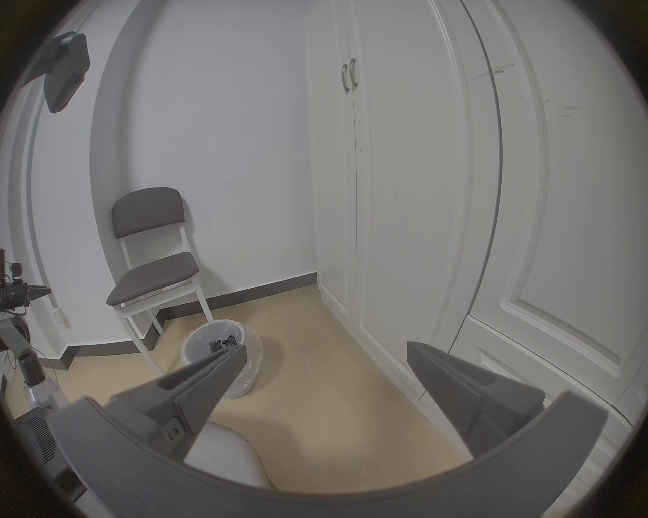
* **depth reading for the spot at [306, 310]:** 103.5 cm
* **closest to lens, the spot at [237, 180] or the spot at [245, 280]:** the spot at [237, 180]
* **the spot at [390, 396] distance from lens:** 52.3 cm
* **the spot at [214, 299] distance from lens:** 101.4 cm
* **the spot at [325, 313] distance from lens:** 101.0 cm
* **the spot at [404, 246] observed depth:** 41.2 cm
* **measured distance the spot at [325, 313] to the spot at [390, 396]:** 57.6 cm
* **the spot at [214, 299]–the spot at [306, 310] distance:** 61.4 cm
